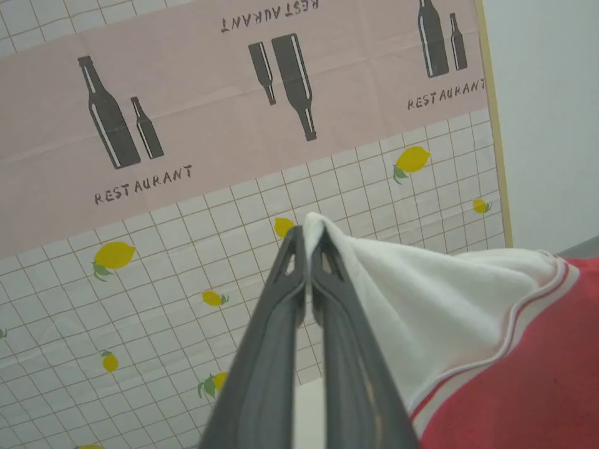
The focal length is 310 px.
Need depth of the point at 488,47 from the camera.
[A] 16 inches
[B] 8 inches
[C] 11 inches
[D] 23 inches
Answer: D
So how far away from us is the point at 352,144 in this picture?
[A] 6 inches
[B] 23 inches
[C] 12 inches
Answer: B
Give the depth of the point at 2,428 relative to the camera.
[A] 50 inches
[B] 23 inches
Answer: B
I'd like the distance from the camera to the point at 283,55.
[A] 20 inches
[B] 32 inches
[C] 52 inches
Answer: A
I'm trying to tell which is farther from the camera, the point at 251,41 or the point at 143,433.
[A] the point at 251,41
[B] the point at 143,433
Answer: B
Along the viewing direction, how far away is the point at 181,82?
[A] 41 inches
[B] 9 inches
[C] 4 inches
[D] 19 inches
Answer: D
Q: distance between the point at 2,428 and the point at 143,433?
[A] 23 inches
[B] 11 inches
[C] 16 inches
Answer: B
